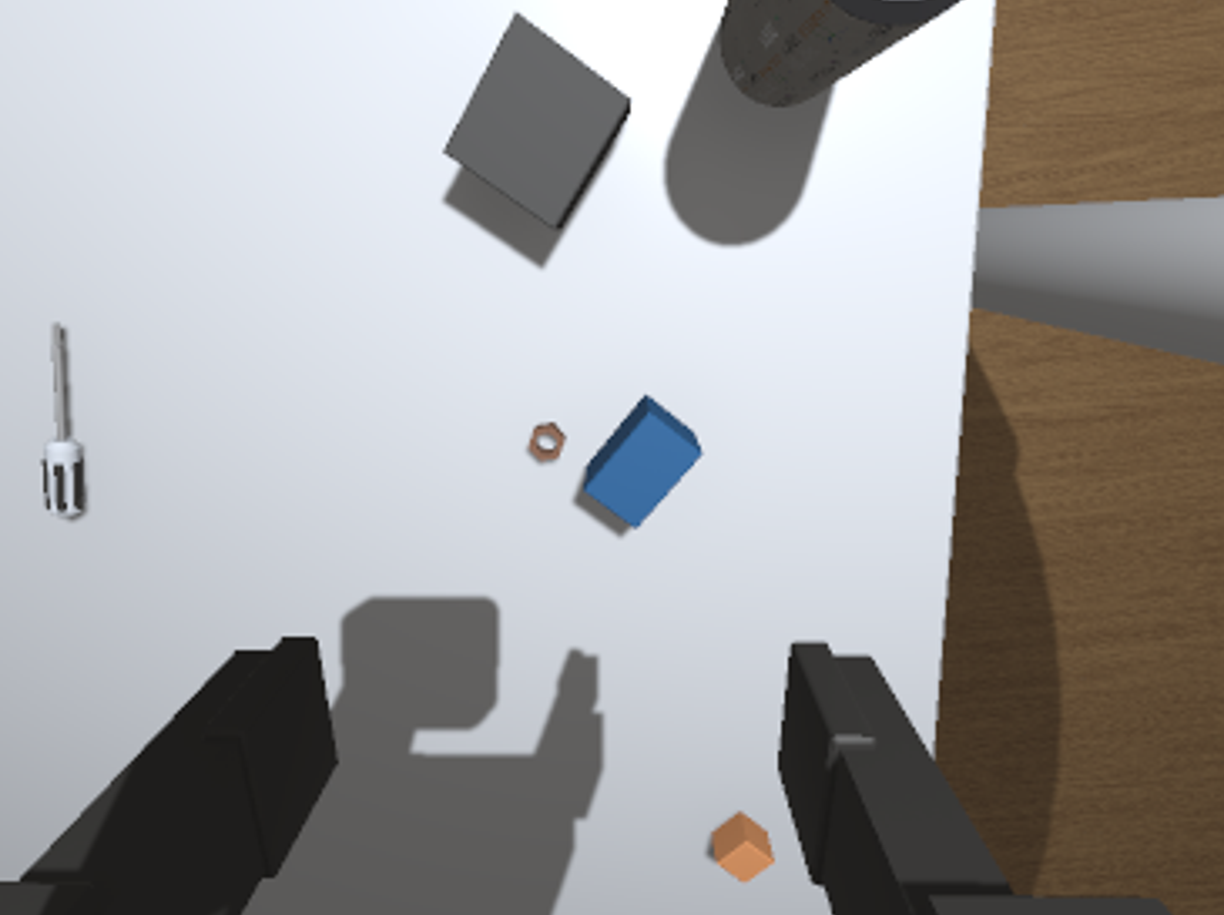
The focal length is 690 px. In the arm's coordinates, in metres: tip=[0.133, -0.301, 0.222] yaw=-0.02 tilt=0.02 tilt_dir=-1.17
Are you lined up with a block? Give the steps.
Block: pixel (642, 460)
Where the gripper would land: (595, 383)
Offset right in the image: about 0.022 m
Offset up in the image: about -0.028 m
Image right, in the arm's axes = (cos(yaw), sin(yaw)) = (cos(-0.02), sin(-0.02)) = (1.000, -0.020)
Image up, in the arm's axes = (-sin(yaw), cos(yaw)) = (0.020, 1.000)
Move = offset right * image right + offset up * image up = 0.022 * (1.000, -0.020) + (-0.028) * (0.020, 1.000) = (0.021, -0.028) m
Goal = tip + move = (0.133, -0.301) + (0.021, -0.028) = (0.154, -0.329) m
Length of the move = sqrt(0.021^2 + (-0.028)^2) = 0.035 m
Lined up (within 0.02 m)? 0.035 >= 0.02, so no
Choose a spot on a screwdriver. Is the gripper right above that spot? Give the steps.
Screwdriver: pixel (62, 450)
Where the gripper would land: (595, 383)
Offset right in the image: about -0.256 m
Offset up in the image: about -0.030 m
Image right, in the arm's axes = (cos(yaw), sin(yaw)) = (cos(-0.02), sin(-0.02)) = (1.000, -0.020)
Image up, in the arm's axes = (-sin(yaw), cos(yaw)) = (0.020, 1.000)
Move = offset right * image right + offset up * image up = -0.256 * (1.000, -0.020) + (-0.030) * (0.020, 1.000) = (-0.257, -0.025) m
Goal = tip + move = (0.133, -0.301) + (-0.257, -0.025) = (-0.124, -0.326) m
Length of the move = sqrt((-0.257)^2 + (-0.025)^2) = 0.258 m
Lined up (within 0.02 m)? 0.258 >= 0.02, so no
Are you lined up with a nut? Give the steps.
Nut: pixel (548, 454)
Where the gripper would land: (595, 383)
Offset right in the image: about -0.023 m
Offset up in the image: about -0.033 m
Image right, in the arm's axes = (cos(yaw), sin(yaw)) = (cos(-0.02), sin(-0.02)) = (1.000, -0.020)
Image up, in the arm's axes = (-sin(yaw), cos(yaw)) = (0.020, 1.000)
Move = offset right * image right + offset up * image up = -0.023 * (1.000, -0.020) + (-0.033) * (0.020, 1.000) = (-0.024, -0.033) m
Goal = tip + move = (0.133, -0.301) + (-0.024, -0.033) = (0.109, -0.334) m
Length of the move = sqrt((-0.024)^2 + (-0.033)^2) = 0.041 m
Lined up (within 0.02 m)? 0.041 >= 0.02, so no
